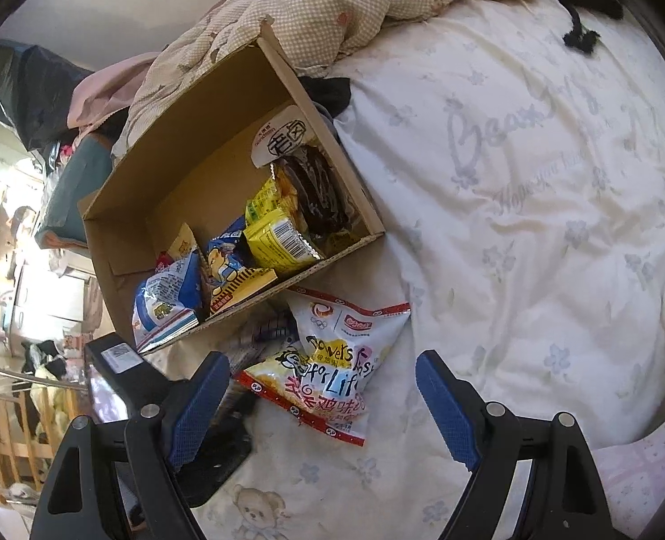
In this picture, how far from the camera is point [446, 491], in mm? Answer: 141 mm
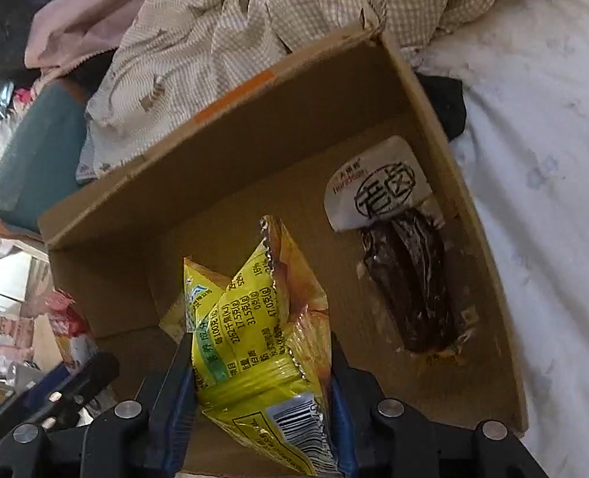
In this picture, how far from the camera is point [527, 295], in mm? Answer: 188 mm
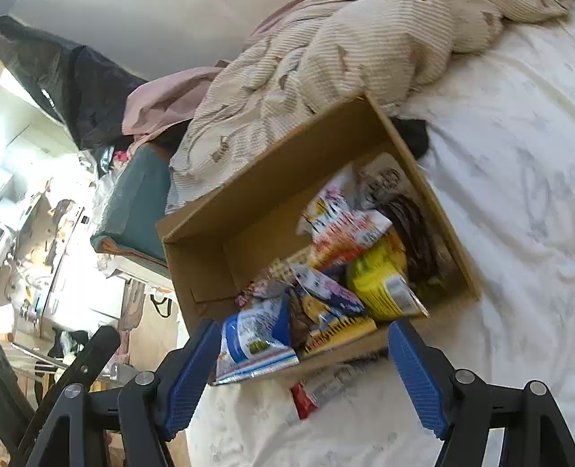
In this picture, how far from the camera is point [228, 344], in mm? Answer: 258 mm
